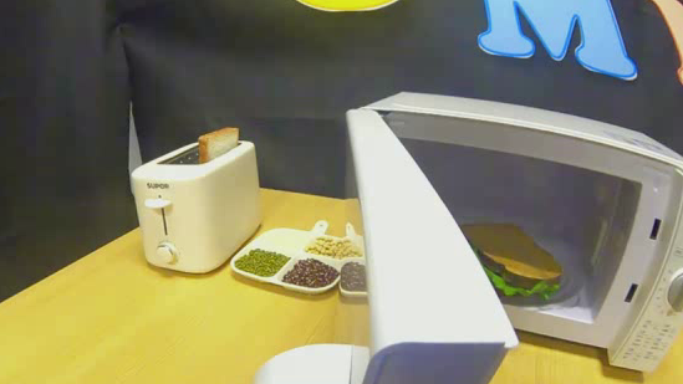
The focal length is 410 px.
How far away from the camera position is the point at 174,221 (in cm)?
47.5

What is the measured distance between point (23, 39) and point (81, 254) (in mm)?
626

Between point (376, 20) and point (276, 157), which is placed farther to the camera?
point (276, 157)

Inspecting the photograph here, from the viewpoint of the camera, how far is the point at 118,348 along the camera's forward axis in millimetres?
349

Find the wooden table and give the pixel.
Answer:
(76,358)

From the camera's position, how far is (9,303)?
1.299 ft

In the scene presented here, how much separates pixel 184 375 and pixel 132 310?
147mm

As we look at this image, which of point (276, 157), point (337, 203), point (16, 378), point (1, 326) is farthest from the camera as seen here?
point (276, 157)

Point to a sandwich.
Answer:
(513, 261)

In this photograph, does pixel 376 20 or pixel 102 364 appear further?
pixel 376 20

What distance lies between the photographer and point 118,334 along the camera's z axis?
37.0 centimetres

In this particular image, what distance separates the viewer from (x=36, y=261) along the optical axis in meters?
0.710

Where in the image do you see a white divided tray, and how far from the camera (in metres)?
(285, 256), 0.552 metres

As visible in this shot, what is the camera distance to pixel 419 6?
0.732 m

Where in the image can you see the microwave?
(574, 221)

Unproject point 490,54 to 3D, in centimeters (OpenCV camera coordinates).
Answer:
(31.6, -31.0, 71.9)

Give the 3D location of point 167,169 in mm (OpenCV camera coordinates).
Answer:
(-213, -36, 476)

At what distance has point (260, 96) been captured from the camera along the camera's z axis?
871mm

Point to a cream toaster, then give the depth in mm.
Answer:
(194, 206), 474 mm

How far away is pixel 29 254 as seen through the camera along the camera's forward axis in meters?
0.692

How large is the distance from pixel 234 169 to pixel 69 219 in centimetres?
54.1

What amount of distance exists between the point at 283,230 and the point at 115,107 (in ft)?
2.027
